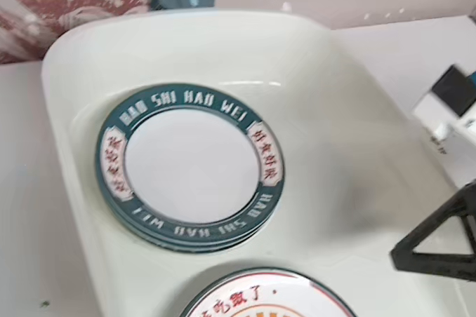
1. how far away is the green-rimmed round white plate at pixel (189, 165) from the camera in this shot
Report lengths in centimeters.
~47 centimeters.
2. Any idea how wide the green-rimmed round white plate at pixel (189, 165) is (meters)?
~0.18 meters.
